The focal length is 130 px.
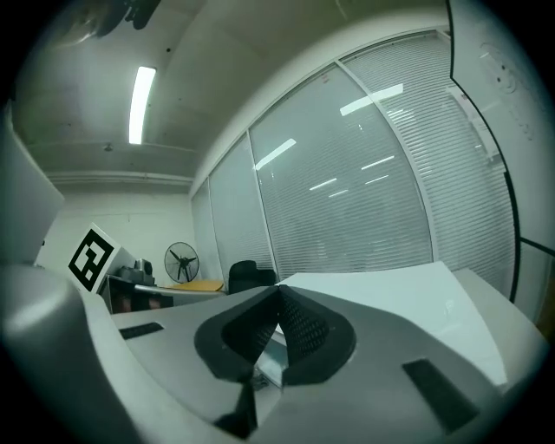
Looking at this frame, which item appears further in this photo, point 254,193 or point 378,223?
point 254,193

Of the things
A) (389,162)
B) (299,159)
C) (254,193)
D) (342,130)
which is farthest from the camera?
(254,193)

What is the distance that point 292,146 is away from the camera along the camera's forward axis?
941 mm

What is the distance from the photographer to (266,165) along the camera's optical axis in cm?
111.5

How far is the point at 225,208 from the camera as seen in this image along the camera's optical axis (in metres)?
1.593

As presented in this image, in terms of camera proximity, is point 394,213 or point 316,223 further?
point 316,223

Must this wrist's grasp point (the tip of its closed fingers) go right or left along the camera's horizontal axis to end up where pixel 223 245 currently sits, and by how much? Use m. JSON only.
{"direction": "left", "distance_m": 0.725}

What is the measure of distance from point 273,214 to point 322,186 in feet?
1.495

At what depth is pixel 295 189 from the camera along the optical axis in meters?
0.944

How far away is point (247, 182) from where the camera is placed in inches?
50.76

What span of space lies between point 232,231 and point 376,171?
4.757ft

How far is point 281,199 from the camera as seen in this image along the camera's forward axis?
1028mm

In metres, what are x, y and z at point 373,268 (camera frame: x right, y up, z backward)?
(0.543, -0.269, -0.628)

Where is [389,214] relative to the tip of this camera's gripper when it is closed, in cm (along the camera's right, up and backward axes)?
(60.1, 8.8, -46.7)

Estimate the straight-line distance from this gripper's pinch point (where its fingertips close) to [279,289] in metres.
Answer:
0.012

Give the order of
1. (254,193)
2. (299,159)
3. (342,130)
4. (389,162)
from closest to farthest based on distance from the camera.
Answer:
1. (389,162)
2. (342,130)
3. (299,159)
4. (254,193)

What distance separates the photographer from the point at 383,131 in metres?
0.547

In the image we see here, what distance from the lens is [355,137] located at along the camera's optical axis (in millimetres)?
659

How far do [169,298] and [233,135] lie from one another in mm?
1829

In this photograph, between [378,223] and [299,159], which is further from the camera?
[299,159]

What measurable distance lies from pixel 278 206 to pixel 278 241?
28.1 cm

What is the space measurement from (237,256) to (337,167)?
4.364ft

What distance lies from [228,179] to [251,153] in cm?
48.9

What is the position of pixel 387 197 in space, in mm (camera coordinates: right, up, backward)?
(586, 129, -579)

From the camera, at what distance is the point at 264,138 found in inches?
44.57

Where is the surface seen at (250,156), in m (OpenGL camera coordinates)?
(-0.289, 0.671, -1.260)

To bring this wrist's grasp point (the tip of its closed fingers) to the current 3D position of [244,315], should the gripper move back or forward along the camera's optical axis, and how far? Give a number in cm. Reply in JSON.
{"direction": "back", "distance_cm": 4.2}
